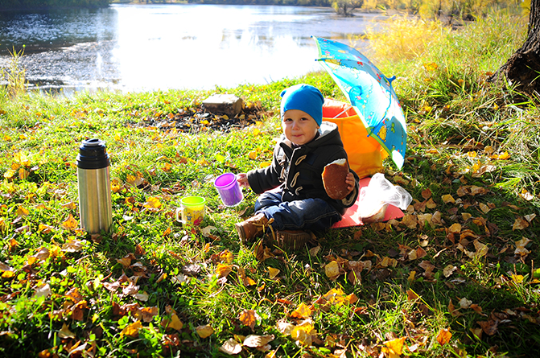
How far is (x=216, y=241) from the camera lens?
2.83 meters

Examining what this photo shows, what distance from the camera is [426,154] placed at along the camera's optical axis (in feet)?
13.2

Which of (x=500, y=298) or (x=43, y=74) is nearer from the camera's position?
(x=500, y=298)

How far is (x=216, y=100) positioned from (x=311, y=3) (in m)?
49.7

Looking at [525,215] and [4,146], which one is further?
[4,146]

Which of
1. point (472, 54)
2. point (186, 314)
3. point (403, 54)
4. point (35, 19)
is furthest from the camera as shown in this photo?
point (35, 19)

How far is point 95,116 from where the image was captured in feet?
18.3

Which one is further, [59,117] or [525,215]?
[59,117]

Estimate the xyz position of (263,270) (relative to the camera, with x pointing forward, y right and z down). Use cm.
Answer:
(252, -5, 65)

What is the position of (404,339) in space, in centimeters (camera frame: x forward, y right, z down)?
(196, 74, 88)

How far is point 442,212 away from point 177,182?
101 inches

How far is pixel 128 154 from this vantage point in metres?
4.14

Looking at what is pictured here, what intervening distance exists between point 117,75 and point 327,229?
909cm

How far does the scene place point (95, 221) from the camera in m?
2.70

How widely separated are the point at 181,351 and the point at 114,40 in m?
16.9

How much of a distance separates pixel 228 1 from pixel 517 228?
192 feet

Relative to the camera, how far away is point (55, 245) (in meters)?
2.51

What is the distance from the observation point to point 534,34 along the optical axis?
4100 mm

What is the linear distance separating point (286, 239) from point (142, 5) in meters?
53.9

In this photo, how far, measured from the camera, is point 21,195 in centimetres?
326

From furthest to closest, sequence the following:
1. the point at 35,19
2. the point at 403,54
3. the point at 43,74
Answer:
the point at 35,19 > the point at 43,74 > the point at 403,54

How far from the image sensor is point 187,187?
3586mm

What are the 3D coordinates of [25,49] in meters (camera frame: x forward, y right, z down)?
(12.67, -8.81, -4.67)
